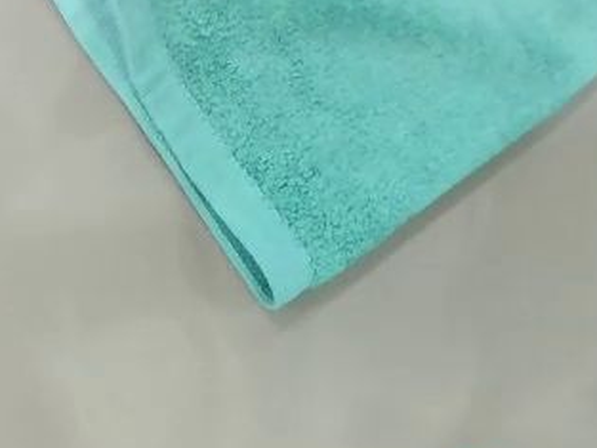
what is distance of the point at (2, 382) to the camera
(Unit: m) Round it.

0.23

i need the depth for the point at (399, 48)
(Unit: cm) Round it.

30

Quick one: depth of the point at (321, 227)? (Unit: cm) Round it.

28

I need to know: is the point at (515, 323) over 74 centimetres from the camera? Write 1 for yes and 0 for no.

0

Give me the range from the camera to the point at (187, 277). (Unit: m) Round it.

0.26

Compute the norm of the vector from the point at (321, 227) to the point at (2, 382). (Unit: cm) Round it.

14

